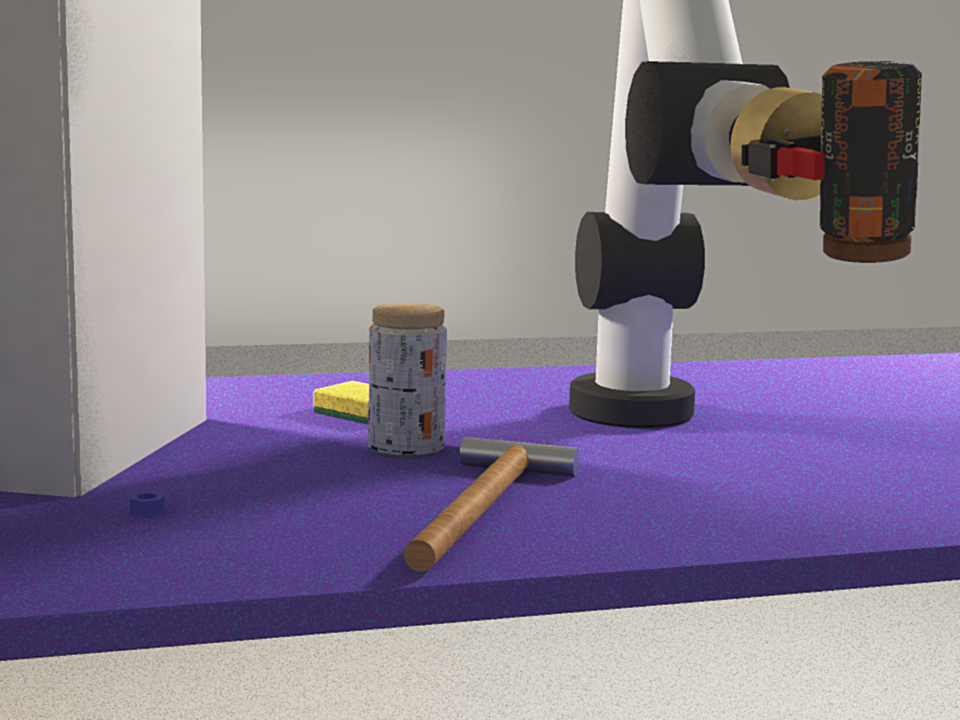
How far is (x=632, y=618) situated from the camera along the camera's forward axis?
9.907 feet

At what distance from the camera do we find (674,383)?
1.538m

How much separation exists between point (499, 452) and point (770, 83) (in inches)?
16.29

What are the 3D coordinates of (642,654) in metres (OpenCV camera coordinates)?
(0.334, 0.606, 2.828)

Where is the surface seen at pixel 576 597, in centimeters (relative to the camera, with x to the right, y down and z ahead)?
(7.2, 17.7, 102.7)

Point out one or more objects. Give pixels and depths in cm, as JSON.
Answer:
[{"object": "hammer", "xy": [485, 490], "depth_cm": 115.5}]

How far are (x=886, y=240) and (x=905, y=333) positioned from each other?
6.057 meters

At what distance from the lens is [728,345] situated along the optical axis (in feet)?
20.712

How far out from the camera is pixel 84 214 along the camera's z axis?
1.161m

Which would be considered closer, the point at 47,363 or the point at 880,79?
the point at 880,79

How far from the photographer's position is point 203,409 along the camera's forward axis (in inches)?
57.23

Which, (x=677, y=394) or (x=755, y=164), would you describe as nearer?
(x=755, y=164)

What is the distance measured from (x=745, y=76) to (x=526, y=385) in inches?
23.74

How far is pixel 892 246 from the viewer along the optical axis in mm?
974

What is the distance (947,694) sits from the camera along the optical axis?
2.676 m

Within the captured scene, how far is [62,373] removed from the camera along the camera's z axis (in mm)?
1162

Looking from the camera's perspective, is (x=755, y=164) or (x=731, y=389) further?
(x=731, y=389)

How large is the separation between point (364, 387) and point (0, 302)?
0.460 meters
